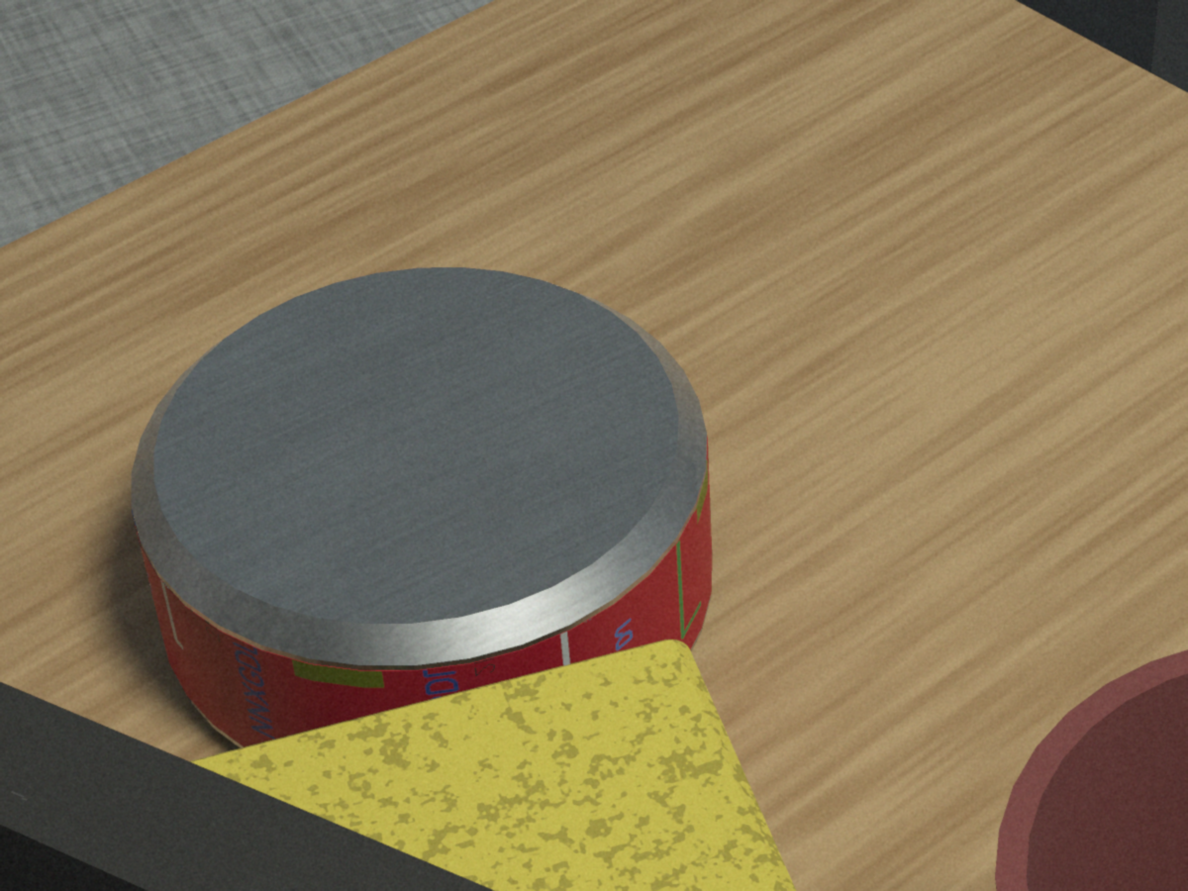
lens-to-can at (419,498) distance:
37.5 cm
the spot at (191,660) camera distance:
37.9 cm
estimated depth of the spot at (1148,807):
28.2 cm
